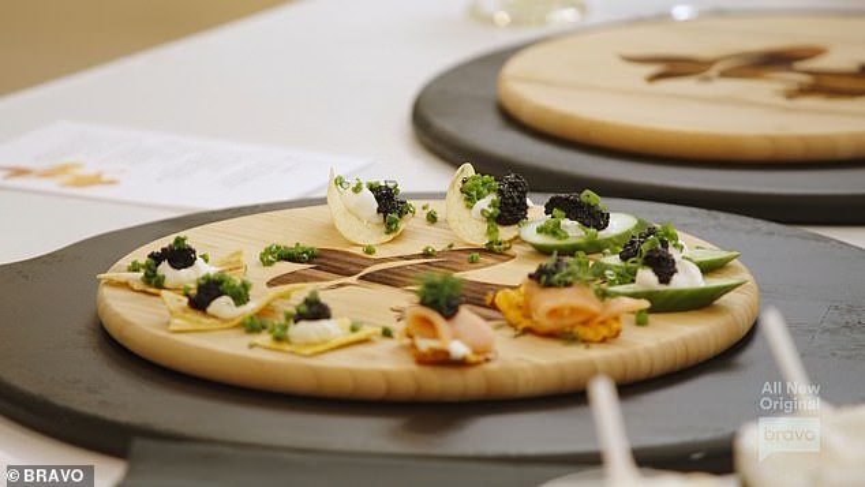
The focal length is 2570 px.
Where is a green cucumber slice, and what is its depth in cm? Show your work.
Position in the image: (692, 255)
Opposite edges: (595, 265), (741, 253)
Apparent size = √((741 − 595)² + (265 − 253)²) = 146 px
Physical size ≈ 6.8 cm
Depth = focal length × physical size / apparent size = 2570 × 6.8 / 146 = 119.7 cm
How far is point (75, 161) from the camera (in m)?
1.571
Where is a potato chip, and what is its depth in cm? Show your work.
Position in the image: (141, 285)
Opposite edges: (100, 280), (244, 263)
Apparent size = √((244 − 100)² + (280 − 263)²) = 145 px
Physical size ≈ 6.9 cm
Depth = focal length × physical size / apparent size = 2570 × 6.9 / 145 = 122.3 cm
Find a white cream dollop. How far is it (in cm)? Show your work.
Position in the image: (677, 280)
Opposite edges: (635, 280), (701, 274)
Apparent size = √((701 − 635)² + (280 − 274)²) = 66 px
Physical size ≈ 3.0 cm
Depth = focal length × physical size / apparent size = 2570 × 3.0 / 66 = 116.8 cm
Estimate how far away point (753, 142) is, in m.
1.465
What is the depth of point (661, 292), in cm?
113.2
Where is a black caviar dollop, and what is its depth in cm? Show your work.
Position in the image: (579, 210)
Opposite edges: (547, 201), (609, 221)
Apparent size = √((609 − 547)² + (221 − 201)²) = 65 px
Physical size ≈ 3.1 cm
Depth = focal length × physical size / apparent size = 2570 × 3.1 / 65 = 122.6 cm
